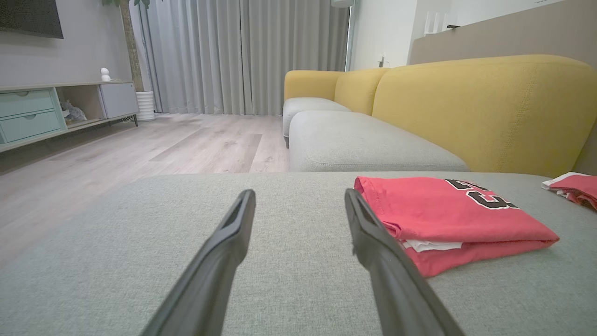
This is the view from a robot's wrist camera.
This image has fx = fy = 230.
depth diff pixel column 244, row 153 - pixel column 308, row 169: 1.10m
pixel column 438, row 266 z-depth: 0.23m
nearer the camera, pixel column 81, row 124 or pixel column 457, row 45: Pixel column 457, row 45
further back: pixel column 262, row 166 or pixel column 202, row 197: Pixel column 262, row 166
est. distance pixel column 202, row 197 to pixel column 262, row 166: 1.18m
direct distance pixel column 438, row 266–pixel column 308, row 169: 0.50m
